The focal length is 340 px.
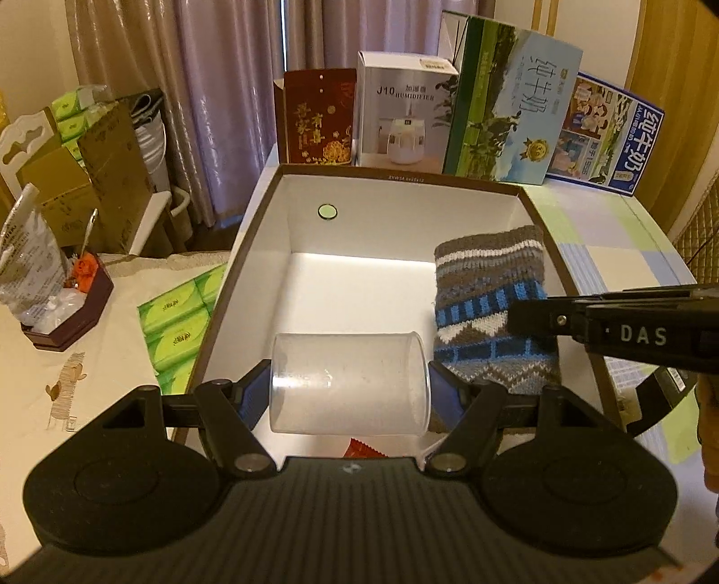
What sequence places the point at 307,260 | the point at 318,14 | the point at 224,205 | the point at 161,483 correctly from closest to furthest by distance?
the point at 161,483, the point at 307,260, the point at 318,14, the point at 224,205

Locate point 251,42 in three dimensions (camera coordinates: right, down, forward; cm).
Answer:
(-38.9, -95.8, 102.4)

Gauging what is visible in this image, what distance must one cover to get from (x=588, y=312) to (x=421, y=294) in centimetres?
24.4

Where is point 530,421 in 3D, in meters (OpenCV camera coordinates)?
(0.051, 0.039, 0.080)

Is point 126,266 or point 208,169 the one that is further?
point 208,169

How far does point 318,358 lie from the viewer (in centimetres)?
13.8

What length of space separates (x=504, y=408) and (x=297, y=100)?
1.482ft

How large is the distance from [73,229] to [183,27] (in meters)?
0.90

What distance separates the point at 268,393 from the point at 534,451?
4.04 inches

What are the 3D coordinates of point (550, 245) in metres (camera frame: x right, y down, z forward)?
(0.169, -0.033, 0.247)

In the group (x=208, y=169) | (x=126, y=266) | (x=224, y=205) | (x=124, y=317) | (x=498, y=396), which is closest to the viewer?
(x=498, y=396)

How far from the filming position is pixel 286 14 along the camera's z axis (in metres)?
0.93

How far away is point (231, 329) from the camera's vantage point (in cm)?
20.9

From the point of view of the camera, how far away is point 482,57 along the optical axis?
0.36 metres

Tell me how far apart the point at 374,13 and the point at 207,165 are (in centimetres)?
100.1

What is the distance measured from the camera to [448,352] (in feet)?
0.68

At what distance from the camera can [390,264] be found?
37.8 cm

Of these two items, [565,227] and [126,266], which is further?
[126,266]

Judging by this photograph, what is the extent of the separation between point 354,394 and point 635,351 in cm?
11.0

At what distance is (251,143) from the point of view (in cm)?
139.7

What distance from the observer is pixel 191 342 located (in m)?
0.51

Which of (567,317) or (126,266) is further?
(126,266)

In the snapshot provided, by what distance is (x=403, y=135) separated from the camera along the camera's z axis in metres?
0.46
